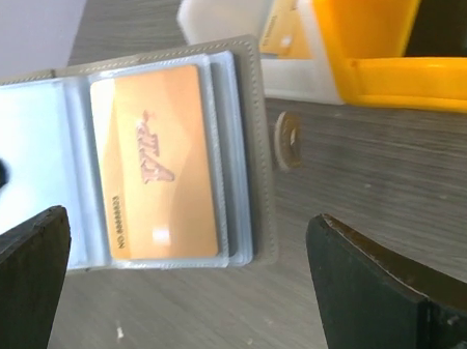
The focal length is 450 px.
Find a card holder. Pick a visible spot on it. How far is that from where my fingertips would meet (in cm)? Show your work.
Where the fingertips would meet: pixel (187, 221), depth ≈ 14.9 cm
Card holder: pixel (85, 126), depth ≈ 20.9 cm
Forward = object depth − fingertip depth = 20.9 − 14.9 = 6.0 cm
Right of the fingertips ≈ -4.9 cm
Down from the fingertips ≈ -3.7 cm
Distance = √(forward² + right² + down²) = √(6.0² + (-4.9)² + (-3.7)²) = 8.6 cm
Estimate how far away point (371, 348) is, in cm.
9.6
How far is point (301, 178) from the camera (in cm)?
31.1
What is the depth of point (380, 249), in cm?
10.8
